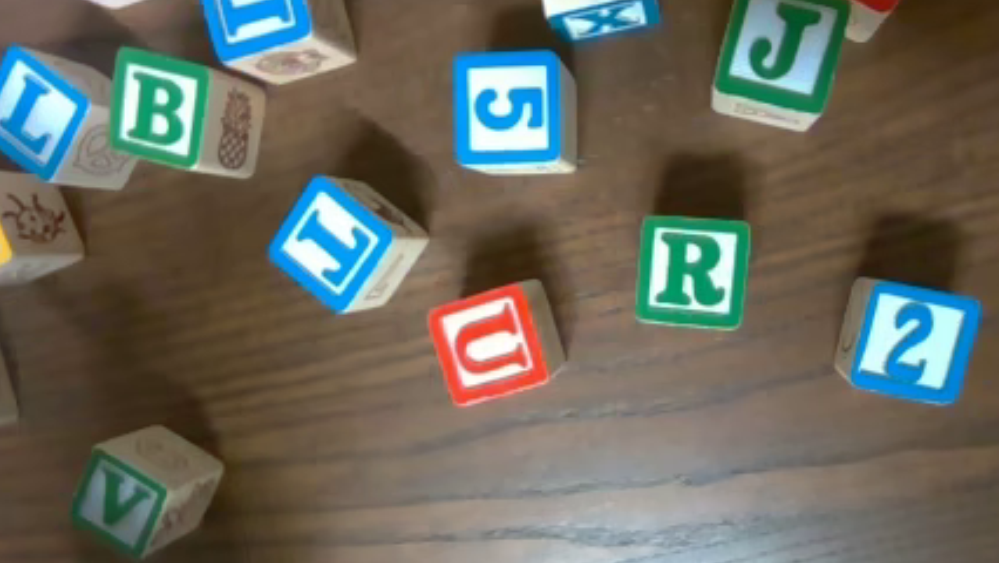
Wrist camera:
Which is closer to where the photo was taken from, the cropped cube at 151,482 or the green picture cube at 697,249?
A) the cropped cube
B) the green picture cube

B

